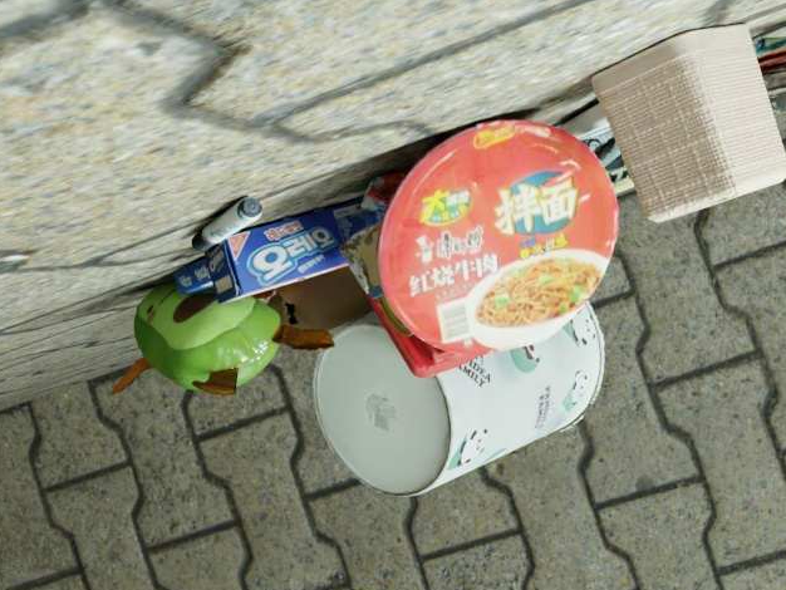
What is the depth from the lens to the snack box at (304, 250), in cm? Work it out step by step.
Edges: (208, 271), (380, 217)
Physical size across the line of sight ≈ 16.3 cm
Apparent size = √((380 − 208)² + (271 − 217)²) = 180 px
Focal length ≈ 1150 px
Depth = focal length × physical size / apparent size = 1150 × 16.3 / 180 = 104.1 cm
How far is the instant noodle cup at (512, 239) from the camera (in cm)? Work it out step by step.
Edges: (378, 239), (617, 239)
Physical size across the line of sight ≈ 18.4 cm
Apparent size = 617 − 378 = 239 px
Depth = focal length × physical size / apparent size = 1150 × 18.4 / 239 = 88.5 cm
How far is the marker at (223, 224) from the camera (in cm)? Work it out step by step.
Edges: (192, 244), (260, 203)
Physical size across the line of sight ≈ 6.0 cm
Apparent size = √((260 − 192)² + (244 − 203)²) = 79 px
Depth = focal length × physical size / apparent size = 1150 × 6.0 / 79 = 87.3 cm
